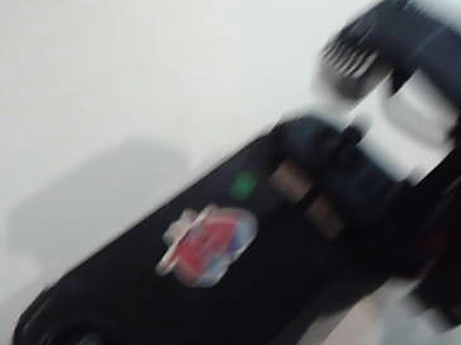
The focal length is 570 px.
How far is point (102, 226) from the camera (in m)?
0.288
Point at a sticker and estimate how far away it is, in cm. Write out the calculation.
Position in the image: (205, 241)
Edge pixels: (177, 220), (229, 264)
Apparent size = sqrt((229 - 177)^2 + (264 - 220)^2) = 68 px
Physical size: about 3.1 cm
Distance = focal length * physical size / apparent size = 570 * 3.1 / 68 = 26.0 cm
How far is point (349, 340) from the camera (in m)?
0.301
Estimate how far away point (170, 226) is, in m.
0.266
